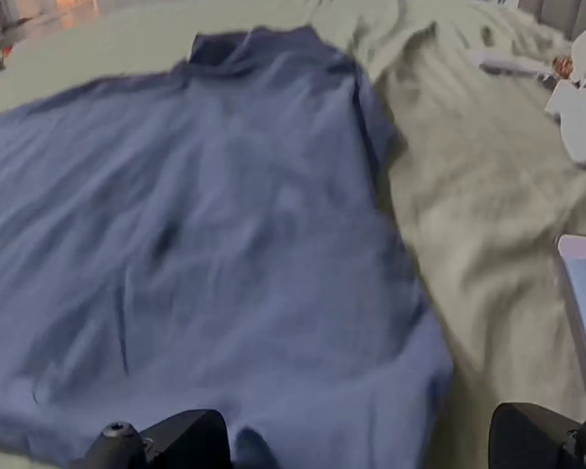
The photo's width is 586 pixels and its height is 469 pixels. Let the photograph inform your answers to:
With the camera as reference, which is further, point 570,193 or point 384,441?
point 570,193

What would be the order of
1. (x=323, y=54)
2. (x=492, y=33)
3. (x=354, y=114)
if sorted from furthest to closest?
(x=492, y=33)
(x=323, y=54)
(x=354, y=114)

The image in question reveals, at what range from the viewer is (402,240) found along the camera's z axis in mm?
219

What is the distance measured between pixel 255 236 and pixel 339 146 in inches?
4.20

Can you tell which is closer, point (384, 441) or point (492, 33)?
point (384, 441)

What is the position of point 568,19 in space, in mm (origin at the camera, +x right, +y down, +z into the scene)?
(575, -497, 526)

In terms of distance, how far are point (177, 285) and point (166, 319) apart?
0.02 m

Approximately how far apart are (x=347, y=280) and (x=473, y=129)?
0.738 feet

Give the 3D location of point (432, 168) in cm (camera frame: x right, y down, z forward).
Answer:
(11.2, -5.5, 27.0)

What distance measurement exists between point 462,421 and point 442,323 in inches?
2.21

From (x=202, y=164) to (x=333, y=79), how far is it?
165 mm

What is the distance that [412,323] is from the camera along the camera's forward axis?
175 mm

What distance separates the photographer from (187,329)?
193 millimetres

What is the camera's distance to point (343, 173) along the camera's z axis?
0.26 meters

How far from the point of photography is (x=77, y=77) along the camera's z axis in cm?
49.8

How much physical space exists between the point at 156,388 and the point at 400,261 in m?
0.15

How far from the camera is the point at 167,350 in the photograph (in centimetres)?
18.5

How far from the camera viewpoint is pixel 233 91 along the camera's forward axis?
0.38m

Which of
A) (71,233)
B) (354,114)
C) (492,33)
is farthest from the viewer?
(492,33)

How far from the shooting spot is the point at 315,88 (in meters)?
0.34

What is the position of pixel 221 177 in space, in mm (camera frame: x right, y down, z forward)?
(-57, -45, 278)

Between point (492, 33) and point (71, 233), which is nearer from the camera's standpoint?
point (71, 233)

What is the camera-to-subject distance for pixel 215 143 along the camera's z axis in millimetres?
312
